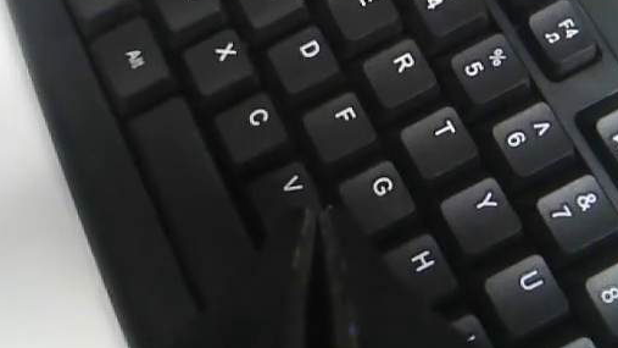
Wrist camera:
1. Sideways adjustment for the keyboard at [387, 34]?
right 1.8 centimetres
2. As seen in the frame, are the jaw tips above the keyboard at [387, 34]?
no
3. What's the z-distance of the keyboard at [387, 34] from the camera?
14.7 centimetres
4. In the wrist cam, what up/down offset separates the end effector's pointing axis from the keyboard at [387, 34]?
up 4.1 centimetres
